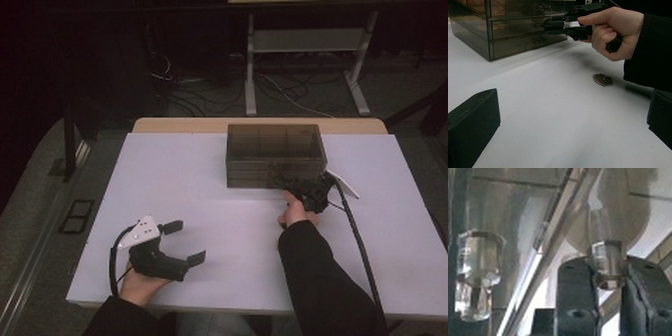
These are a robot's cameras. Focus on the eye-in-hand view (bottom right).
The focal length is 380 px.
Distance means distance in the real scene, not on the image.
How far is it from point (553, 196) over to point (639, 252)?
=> Around 0.031 m
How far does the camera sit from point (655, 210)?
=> Around 0.076 m
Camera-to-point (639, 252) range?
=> Around 0.091 m
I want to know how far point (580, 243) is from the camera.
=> Around 0.085 m
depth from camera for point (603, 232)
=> Around 0.082 m
